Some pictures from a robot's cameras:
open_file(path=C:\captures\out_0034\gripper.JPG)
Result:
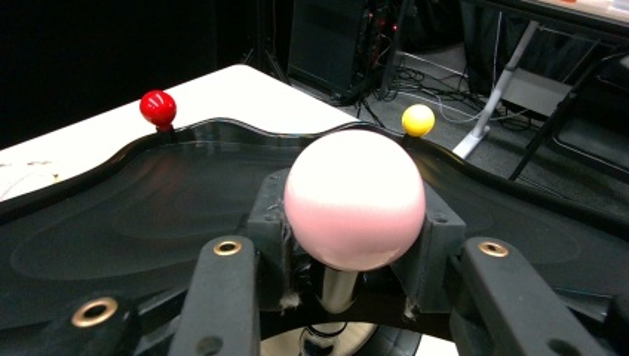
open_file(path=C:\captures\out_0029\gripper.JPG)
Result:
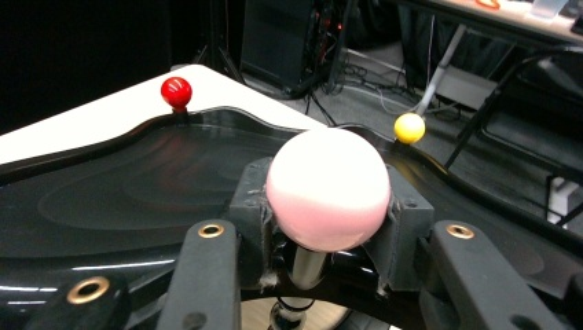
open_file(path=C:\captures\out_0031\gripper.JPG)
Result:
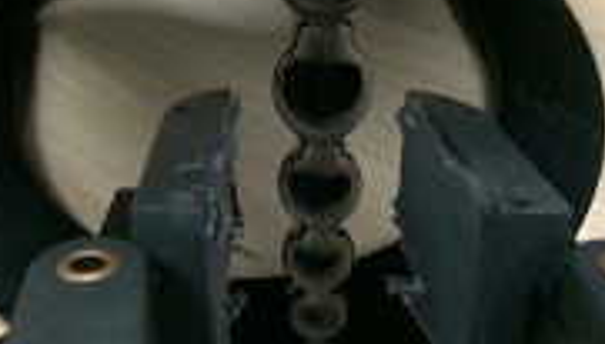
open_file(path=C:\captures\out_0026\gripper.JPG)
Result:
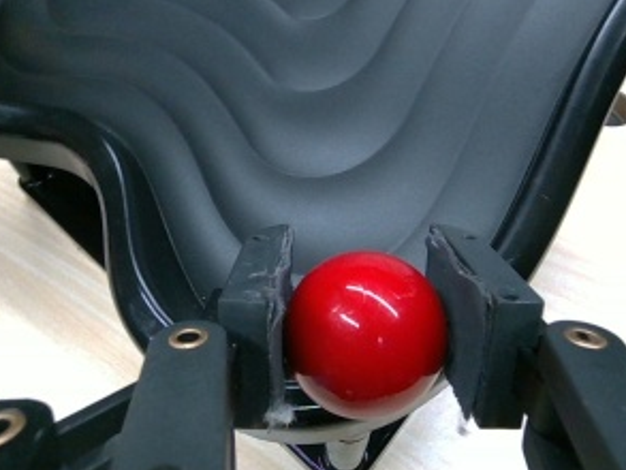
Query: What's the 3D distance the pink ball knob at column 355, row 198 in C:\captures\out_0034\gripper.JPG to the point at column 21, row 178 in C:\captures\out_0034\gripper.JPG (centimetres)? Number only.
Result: 49.4
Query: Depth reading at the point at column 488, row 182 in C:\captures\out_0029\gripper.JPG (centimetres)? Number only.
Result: 148.2
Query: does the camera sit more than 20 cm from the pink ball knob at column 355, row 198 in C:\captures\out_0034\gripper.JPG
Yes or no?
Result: No.
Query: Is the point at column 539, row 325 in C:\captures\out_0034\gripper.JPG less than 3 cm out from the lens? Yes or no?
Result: No.
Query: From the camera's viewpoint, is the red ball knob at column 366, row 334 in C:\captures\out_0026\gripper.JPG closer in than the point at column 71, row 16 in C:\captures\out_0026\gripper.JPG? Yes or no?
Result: Yes.
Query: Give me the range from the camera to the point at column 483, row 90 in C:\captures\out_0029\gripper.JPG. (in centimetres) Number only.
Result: 142.5
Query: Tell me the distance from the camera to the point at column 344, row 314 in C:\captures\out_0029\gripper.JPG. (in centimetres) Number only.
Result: 29.4
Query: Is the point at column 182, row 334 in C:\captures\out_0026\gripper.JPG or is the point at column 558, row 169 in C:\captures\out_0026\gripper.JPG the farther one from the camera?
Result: point at column 558, row 169 in C:\captures\out_0026\gripper.JPG
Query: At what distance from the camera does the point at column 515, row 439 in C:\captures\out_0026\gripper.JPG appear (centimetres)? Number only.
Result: 20.7
